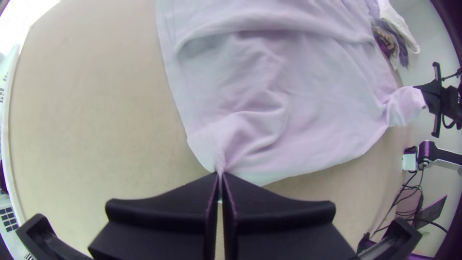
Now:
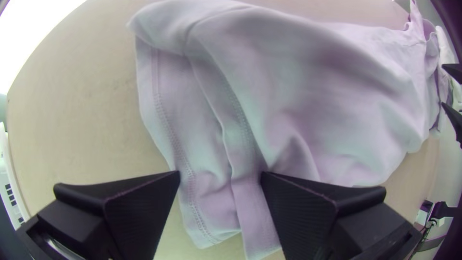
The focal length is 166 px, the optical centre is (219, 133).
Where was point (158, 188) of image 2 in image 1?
on the gripper
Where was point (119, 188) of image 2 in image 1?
on the gripper
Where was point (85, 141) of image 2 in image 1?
[106, 12]
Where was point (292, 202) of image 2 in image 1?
on the gripper
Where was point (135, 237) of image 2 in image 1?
on the gripper
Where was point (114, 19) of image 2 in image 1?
out of view
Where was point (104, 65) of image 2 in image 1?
out of view
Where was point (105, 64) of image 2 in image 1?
out of view
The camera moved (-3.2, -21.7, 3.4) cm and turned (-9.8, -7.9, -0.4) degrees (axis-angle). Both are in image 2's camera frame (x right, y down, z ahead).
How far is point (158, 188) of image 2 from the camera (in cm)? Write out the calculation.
Match in image 1: it moves with the camera, so can't triangulate
Depth ≈ 7.9 cm
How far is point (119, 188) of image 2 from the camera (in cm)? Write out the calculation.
Match in image 1: it moves with the camera, so can't triangulate
Depth ≈ 5.5 cm
